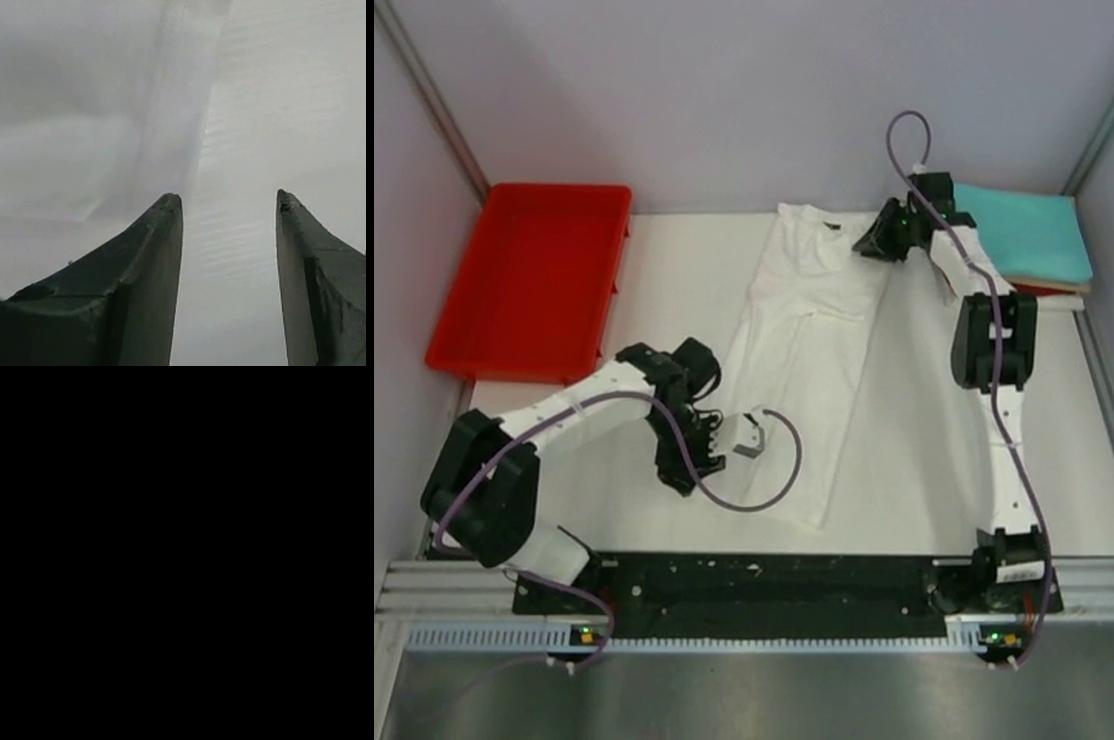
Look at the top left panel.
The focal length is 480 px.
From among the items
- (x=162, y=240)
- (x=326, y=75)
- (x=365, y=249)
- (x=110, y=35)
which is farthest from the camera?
(x=365, y=249)

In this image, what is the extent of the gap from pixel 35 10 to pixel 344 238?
7.00 inches

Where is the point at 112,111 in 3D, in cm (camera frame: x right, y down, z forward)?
(-2.6, -2.7, 17.9)

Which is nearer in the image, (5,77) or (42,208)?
(5,77)

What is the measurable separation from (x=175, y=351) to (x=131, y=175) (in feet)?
0.37

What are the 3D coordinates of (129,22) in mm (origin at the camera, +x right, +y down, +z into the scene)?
(-18, -55, 163)

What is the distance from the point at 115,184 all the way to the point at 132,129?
25 mm

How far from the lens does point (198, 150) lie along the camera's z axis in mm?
196

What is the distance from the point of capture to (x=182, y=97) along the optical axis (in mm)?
181

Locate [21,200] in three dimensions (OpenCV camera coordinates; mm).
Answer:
(-63, 6, 192)

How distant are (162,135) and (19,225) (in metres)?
0.07

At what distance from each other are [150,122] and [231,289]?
10.3 centimetres

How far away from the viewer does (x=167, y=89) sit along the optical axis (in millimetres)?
179

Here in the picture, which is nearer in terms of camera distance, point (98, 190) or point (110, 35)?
point (110, 35)

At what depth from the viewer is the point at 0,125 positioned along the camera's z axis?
17.4cm

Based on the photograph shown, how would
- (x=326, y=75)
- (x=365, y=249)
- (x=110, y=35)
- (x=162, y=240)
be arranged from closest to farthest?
(x=162, y=240)
(x=110, y=35)
(x=326, y=75)
(x=365, y=249)

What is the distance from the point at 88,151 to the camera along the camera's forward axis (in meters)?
0.19

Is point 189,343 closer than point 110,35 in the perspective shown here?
No

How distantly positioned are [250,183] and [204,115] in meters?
0.04

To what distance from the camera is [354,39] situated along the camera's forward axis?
0.18 meters

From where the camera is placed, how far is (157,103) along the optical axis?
0.593ft

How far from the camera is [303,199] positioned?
0.22 meters

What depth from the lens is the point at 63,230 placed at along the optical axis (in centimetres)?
20.3
